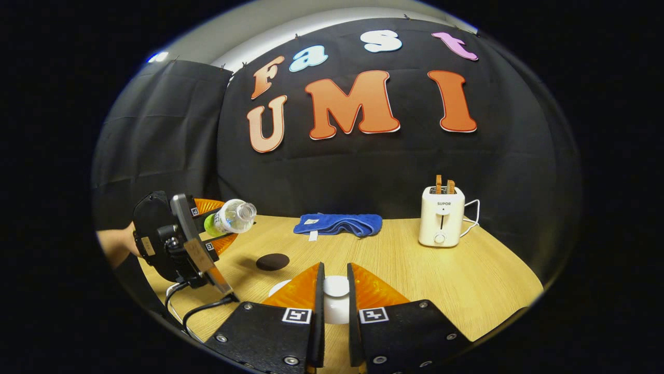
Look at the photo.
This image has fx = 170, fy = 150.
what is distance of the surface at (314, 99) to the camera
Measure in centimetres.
62.2 centimetres
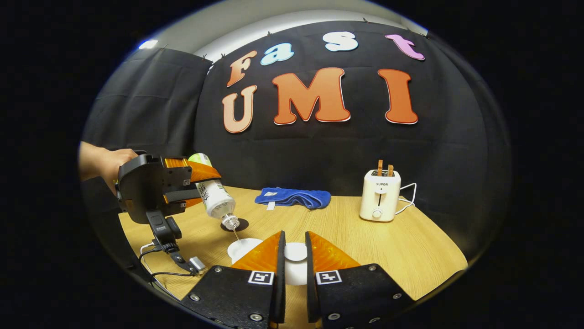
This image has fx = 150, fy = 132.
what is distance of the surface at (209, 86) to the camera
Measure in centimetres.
93.7 centimetres
